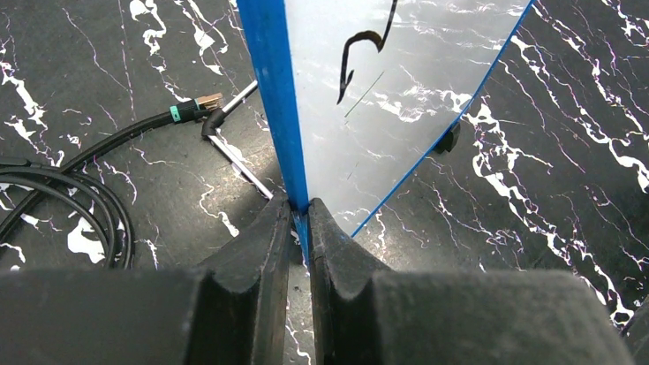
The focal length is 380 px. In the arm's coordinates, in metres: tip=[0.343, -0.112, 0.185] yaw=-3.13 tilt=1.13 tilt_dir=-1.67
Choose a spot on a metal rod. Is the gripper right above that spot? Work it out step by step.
Metal rod: at (218, 143)
Spot straight below the gripper: (297, 202)
Error right in the image ≈ -0.033 m
Error up in the image ≈ 0.066 m
Image right, in the arm's axes = (cos(yaw), sin(yaw)) = (cos(-3.13), sin(-3.13)) = (-1.000, -0.012)
Image up, in the arm's axes = (-sin(yaw), cos(yaw)) = (0.012, -1.000)
Move = error right × image right + error up × image up = -0.033 × (-1.000, -0.012) + 0.066 × (0.012, -1.000) = (0.034, -0.066) m
Target = tip + move = (0.343, -0.112) + (0.034, -0.066) = (0.377, -0.178) m
Length of the move = √(0.034² + (-0.066)²) = 0.074 m
Lined up (within 0.02 m)? 0.074 ≥ 0.02, so no
